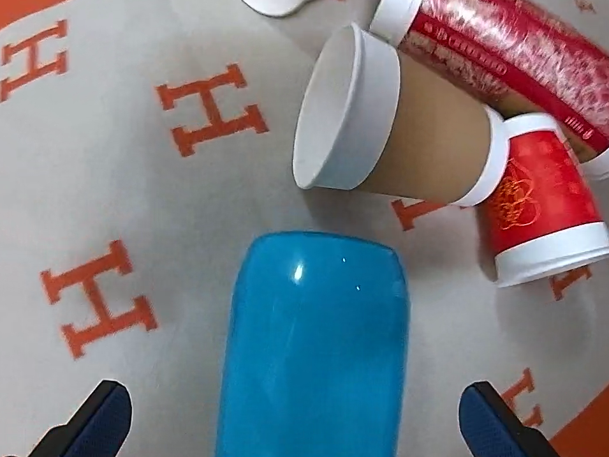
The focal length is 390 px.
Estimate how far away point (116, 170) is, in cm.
18.3
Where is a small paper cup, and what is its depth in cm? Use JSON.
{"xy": [541, 212], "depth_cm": 16.5}
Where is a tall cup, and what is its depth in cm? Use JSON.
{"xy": [515, 46], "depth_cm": 16.0}
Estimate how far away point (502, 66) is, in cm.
17.0
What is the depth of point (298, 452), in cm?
13.5
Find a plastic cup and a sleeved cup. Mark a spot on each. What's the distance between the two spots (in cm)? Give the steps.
Plastic cup: at (315, 385), depth ~ 13.9 cm
Sleeved cup: at (394, 126), depth ~ 14.5 cm
Difference across the image ~ 10.4 cm
Depth difference = 14.5 - 13.9 = 0.6 cm
Distance = sqrt(difference across the image**2 + depth difference**2) = sqrt(10.4**2 + 0.6**2) = 10.4 cm
